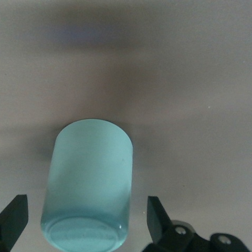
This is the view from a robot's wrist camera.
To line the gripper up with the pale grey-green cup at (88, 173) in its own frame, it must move 0.032m up.
